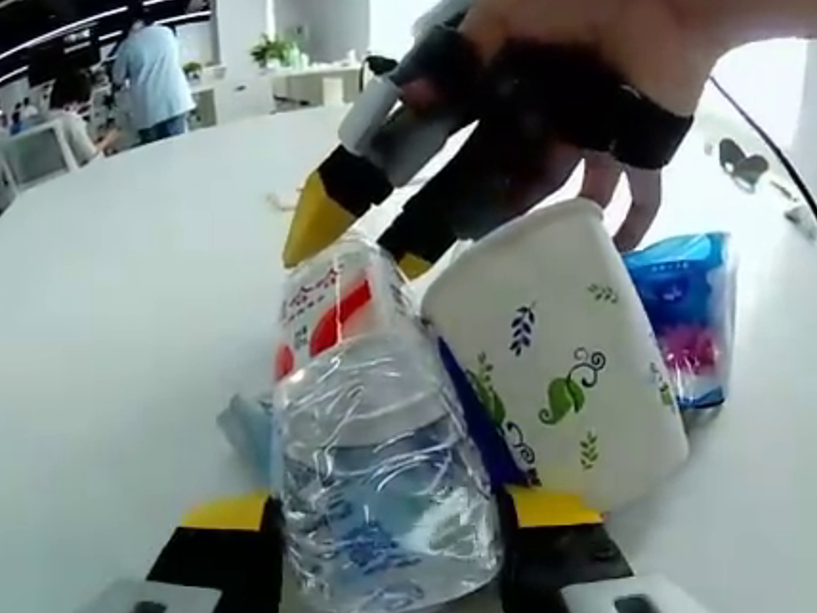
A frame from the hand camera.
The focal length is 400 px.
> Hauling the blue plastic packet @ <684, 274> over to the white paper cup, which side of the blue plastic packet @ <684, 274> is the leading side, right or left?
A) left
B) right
A
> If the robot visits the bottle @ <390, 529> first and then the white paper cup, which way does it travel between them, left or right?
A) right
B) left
A
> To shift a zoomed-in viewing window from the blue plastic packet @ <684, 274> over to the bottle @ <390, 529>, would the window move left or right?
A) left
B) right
A
